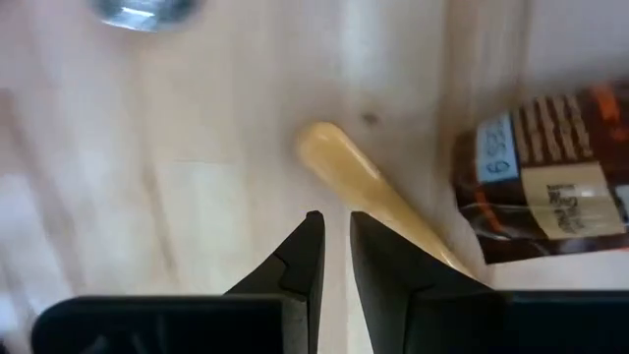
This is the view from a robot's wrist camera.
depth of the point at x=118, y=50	5.3 in.
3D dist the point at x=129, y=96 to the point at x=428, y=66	4.9 in.
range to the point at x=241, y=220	5.9 in.
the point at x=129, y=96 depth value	5.6 in.
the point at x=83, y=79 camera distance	5.7 in.
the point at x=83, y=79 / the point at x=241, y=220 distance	3.8 in.
